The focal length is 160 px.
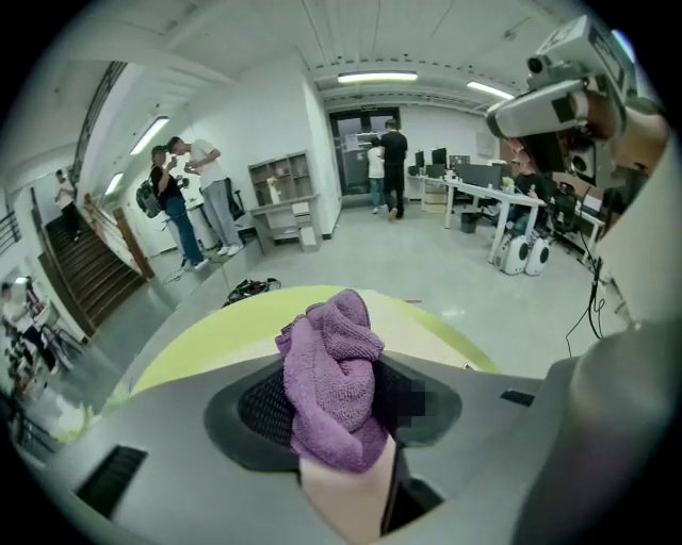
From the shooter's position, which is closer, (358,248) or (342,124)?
(358,248)

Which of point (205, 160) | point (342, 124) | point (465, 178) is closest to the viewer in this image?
point (205, 160)

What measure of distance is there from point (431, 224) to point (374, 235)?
1131 mm

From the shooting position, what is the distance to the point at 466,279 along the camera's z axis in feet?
4.231

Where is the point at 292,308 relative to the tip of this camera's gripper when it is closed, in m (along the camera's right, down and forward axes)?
(-0.095, 0.016, 0.188)

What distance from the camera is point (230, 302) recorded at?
1.212 m

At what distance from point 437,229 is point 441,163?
1174mm

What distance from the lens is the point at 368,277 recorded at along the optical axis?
1.552 metres

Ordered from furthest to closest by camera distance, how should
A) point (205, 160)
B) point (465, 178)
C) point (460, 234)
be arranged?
point (460, 234), point (465, 178), point (205, 160)

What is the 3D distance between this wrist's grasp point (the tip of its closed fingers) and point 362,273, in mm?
1530

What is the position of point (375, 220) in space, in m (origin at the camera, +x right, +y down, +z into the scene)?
(0.724, -0.983, 2.926)

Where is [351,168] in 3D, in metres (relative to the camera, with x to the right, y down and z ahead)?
(0.377, -2.892, 3.996)

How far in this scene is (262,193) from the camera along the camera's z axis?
1.972 meters

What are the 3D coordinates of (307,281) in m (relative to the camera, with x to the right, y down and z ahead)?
(-0.311, 0.096, 1.633)

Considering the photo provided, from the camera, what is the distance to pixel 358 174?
4.070 meters

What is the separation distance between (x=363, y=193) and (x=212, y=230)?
390.4 cm

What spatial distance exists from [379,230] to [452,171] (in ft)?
4.910

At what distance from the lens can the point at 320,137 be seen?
6.885ft

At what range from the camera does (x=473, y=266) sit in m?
1.418

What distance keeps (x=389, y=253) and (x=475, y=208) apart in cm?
187.7

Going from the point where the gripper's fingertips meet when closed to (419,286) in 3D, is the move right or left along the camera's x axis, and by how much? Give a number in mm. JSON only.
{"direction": "right", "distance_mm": 721}

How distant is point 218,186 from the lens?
1.427 metres

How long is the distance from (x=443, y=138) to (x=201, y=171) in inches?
210.95

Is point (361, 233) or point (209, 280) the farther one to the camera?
point (361, 233)

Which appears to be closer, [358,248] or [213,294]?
[213,294]

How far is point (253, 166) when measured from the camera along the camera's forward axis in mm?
1818

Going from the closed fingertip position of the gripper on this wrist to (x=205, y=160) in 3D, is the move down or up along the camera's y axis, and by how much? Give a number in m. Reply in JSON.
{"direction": "up", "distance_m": 1.264}
